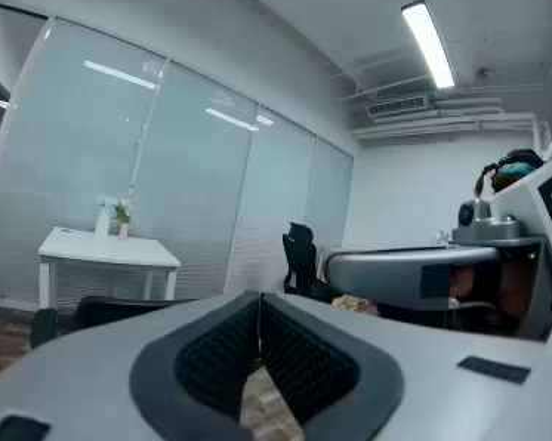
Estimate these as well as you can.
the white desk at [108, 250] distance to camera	110 centimeters.
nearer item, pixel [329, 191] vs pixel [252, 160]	Pixel [252, 160].
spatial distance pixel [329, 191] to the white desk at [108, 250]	278 centimeters.
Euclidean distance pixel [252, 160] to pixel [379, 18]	202 centimeters.
